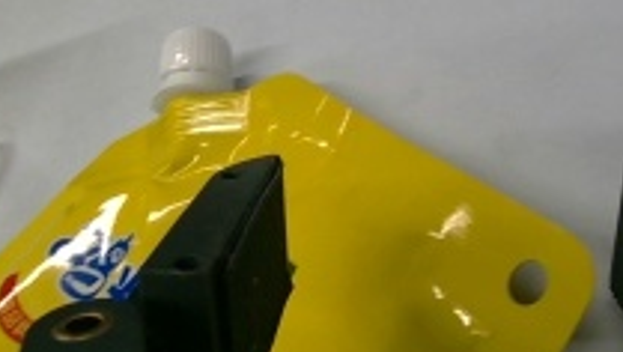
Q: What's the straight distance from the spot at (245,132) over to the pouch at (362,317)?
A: 6.2 centimeters.
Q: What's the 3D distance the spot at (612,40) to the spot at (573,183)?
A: 3.4 centimeters.
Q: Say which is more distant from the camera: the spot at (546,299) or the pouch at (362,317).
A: The pouch at (362,317).
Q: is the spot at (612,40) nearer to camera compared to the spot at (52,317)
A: No.
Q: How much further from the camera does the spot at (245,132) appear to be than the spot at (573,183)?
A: 4.7 centimeters.
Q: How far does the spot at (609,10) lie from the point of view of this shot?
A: 13.2 centimeters.
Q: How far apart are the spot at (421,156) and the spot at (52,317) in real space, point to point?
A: 7.1 centimeters.
